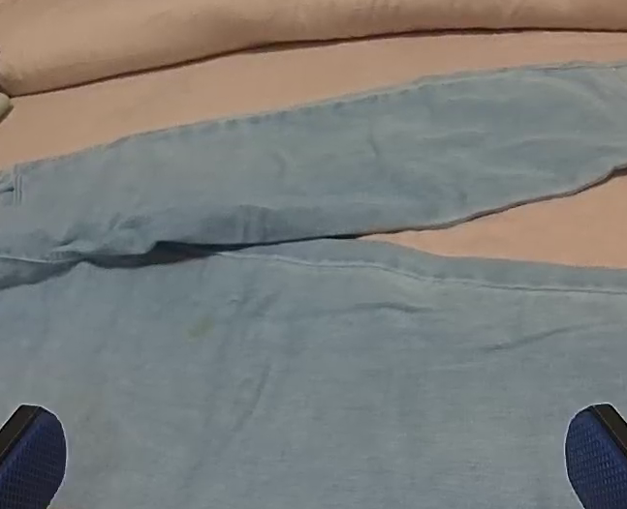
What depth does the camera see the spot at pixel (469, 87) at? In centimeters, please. Approx. 46 cm.
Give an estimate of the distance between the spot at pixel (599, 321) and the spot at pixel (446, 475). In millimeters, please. Approx. 116 mm.
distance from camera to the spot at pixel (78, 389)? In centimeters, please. Approx. 32 cm.
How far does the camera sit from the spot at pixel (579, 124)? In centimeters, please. Approx. 40 cm.
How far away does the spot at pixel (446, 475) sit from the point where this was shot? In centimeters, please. Approx. 25 cm.
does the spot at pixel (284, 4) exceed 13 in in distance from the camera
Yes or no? Yes.
